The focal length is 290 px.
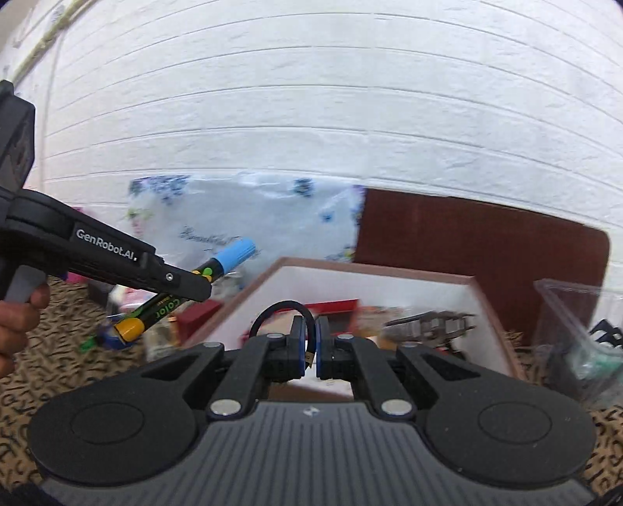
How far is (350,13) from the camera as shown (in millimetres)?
369

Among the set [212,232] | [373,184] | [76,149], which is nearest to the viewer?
[373,184]

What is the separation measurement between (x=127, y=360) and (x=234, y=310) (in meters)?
0.203

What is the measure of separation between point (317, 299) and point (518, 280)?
33.1 centimetres

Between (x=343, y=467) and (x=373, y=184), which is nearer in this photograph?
(x=343, y=467)

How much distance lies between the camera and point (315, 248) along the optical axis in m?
0.452

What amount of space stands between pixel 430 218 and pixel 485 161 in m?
0.142

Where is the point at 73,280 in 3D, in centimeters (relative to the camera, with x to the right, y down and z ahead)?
(-62.2, 6.4, 56.2)

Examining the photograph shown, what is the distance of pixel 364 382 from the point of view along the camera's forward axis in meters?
0.068

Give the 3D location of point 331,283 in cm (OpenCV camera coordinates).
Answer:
(2.8, 4.4, 44.7)

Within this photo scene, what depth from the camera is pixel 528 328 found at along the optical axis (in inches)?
15.16

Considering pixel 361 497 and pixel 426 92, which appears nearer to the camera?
pixel 361 497

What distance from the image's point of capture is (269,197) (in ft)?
1.483

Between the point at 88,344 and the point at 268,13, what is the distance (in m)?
0.655

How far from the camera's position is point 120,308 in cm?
38.2

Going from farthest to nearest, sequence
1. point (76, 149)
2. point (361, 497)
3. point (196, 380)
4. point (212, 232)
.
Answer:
1. point (76, 149)
2. point (212, 232)
3. point (196, 380)
4. point (361, 497)

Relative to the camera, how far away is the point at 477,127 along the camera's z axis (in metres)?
0.377

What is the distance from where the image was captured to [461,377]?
7.0 cm

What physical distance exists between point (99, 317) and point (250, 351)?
1.731 ft

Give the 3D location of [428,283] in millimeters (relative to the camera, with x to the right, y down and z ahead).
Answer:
(171, 41, 406)

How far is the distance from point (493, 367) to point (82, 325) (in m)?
0.624

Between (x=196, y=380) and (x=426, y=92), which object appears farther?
(x=426, y=92)

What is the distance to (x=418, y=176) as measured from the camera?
421mm
